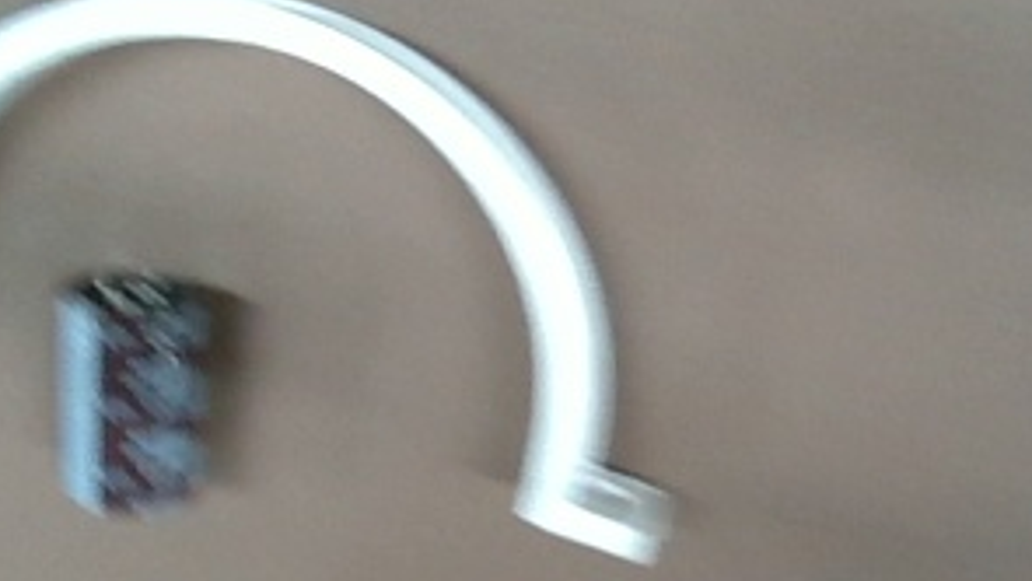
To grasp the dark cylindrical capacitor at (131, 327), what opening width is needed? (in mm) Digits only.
32
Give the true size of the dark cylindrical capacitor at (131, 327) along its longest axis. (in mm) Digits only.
52
